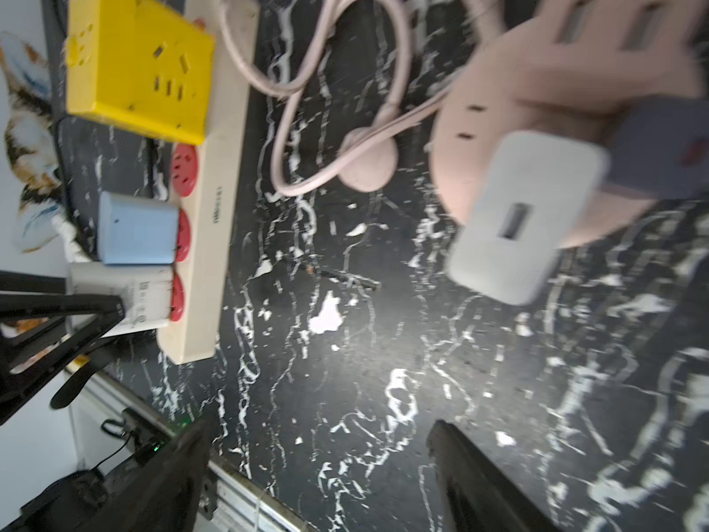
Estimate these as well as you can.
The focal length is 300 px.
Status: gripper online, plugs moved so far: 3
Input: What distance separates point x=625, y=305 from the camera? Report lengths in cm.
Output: ~17.7 cm
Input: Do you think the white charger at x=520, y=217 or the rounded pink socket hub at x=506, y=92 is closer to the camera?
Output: the white charger
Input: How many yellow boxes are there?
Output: There is one yellow box.
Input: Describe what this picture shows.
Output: A gripper is over a black marbled surface that holds a long white power strip with yellow, blue and white items on it, and a rounded pink socket hub with a pink cord.
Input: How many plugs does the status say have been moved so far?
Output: 3 plugs
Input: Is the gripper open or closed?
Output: It is open.
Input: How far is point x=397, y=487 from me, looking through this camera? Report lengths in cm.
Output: ~25.4 cm
